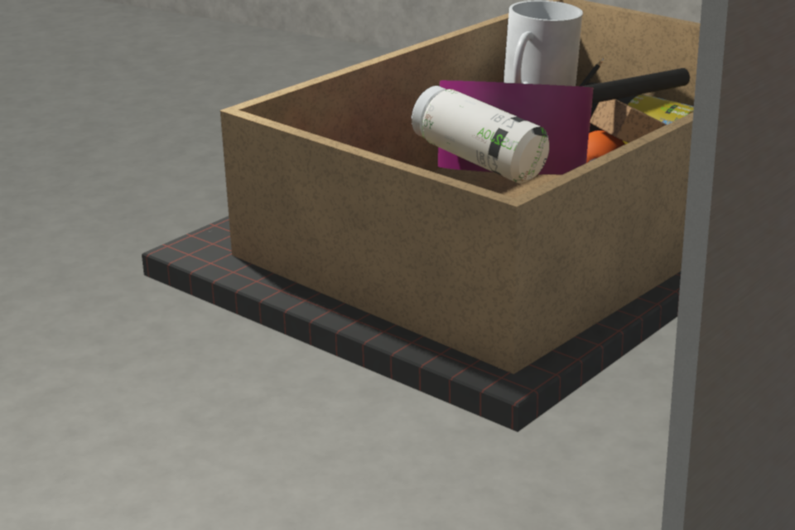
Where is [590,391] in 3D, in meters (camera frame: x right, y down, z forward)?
(0.393, 0.258, 2.777)

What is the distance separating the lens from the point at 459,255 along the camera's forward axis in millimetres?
1267

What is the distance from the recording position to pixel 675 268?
1.446 meters

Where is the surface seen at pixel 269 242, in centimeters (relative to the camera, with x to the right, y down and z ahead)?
(-13.7, -2.4, 146.2)

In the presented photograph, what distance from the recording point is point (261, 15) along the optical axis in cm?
523.1

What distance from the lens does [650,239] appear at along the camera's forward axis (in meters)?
1.389

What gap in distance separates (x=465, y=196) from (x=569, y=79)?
0.494 metres

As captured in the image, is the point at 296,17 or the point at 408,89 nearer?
the point at 408,89

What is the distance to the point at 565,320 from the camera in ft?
4.299

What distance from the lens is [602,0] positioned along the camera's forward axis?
4.428m

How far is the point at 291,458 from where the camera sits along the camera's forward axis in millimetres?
2581

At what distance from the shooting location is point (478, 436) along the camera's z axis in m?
2.634

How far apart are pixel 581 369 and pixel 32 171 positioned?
9.678 feet

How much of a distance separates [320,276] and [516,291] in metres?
0.266

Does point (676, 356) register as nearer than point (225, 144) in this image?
Yes

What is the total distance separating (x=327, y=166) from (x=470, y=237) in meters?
0.187

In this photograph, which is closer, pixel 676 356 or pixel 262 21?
pixel 676 356
